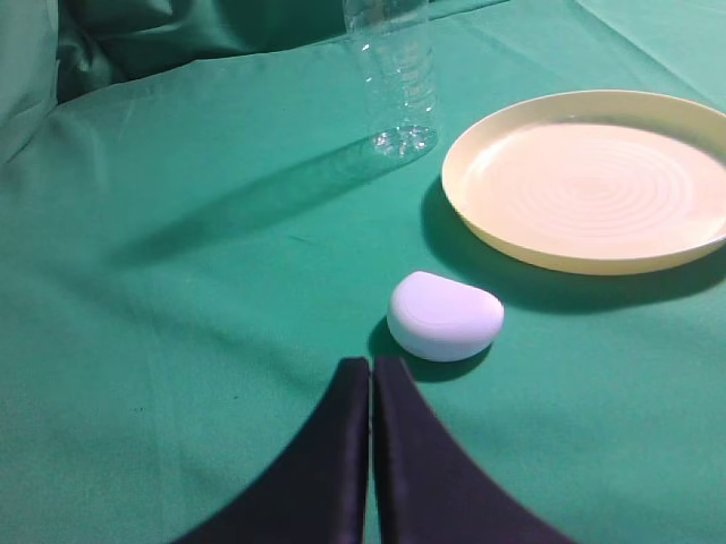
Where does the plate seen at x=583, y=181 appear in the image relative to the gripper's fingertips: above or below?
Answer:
above
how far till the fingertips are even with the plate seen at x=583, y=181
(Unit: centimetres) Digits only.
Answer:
25.5
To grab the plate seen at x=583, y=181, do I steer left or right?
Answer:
right
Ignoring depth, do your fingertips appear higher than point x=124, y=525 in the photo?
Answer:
yes
